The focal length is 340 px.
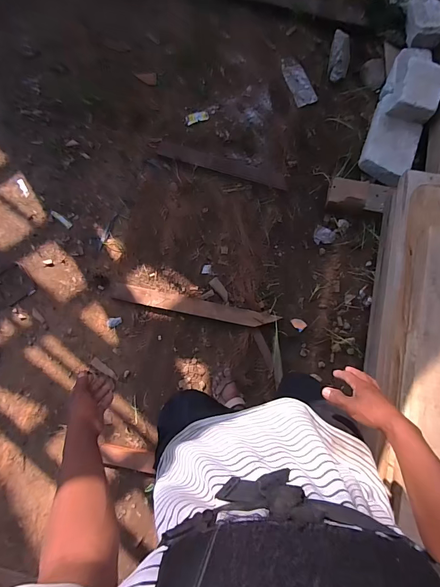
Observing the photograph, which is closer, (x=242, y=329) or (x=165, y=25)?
(x=242, y=329)

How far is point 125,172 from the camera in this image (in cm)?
147.5

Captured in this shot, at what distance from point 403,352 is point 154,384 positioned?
908 mm

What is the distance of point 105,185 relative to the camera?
147.3cm

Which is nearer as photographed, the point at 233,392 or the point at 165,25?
the point at 233,392

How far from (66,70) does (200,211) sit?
87.6 cm

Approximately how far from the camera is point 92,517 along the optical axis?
440mm

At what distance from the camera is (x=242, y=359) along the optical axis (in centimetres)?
137.8

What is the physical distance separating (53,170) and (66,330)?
704mm

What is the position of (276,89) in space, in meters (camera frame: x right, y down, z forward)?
(0.250, -0.901, 1.507)

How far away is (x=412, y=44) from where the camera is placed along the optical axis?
141.8 centimetres

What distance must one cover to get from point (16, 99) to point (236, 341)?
145.6 cm

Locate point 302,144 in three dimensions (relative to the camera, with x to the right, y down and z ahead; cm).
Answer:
(35.5, -64.2, 147.3)

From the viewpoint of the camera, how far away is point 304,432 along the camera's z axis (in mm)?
483

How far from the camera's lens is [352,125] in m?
1.497

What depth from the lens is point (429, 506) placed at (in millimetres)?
430

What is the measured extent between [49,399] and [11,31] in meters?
1.579

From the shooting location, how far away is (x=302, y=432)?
1.593ft

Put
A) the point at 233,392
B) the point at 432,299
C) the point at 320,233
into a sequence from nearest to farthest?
the point at 432,299
the point at 233,392
the point at 320,233

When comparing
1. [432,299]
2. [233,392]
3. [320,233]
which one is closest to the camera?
[432,299]

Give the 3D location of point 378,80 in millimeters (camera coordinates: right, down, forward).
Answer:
(704, -950, 1517)

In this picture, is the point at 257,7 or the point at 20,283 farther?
the point at 257,7

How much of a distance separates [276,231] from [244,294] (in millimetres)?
309
